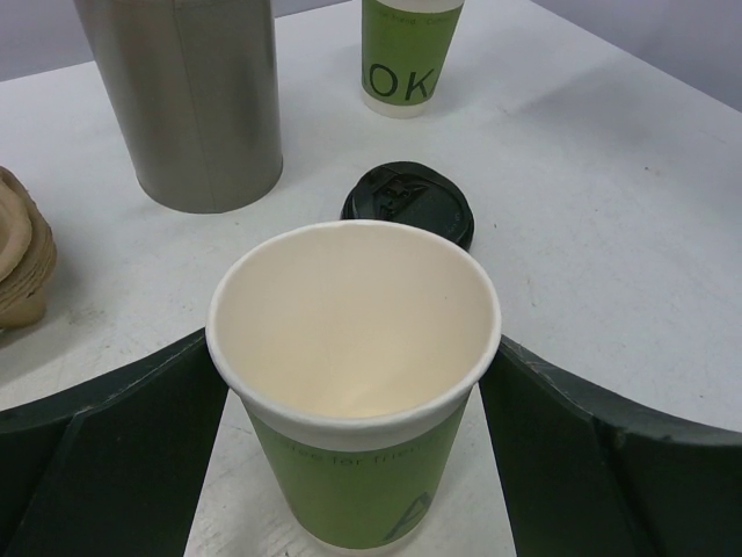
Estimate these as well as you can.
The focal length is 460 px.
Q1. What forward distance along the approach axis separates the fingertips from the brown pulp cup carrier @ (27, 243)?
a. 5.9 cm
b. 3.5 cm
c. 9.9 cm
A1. a

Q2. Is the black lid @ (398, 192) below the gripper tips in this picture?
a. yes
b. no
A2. b

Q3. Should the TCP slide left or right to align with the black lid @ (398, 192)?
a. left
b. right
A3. b

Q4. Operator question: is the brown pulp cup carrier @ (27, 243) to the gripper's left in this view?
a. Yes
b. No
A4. a

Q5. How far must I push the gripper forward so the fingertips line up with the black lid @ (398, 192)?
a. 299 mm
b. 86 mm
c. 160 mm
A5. c

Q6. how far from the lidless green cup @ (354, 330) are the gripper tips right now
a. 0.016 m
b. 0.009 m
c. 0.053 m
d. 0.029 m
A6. d

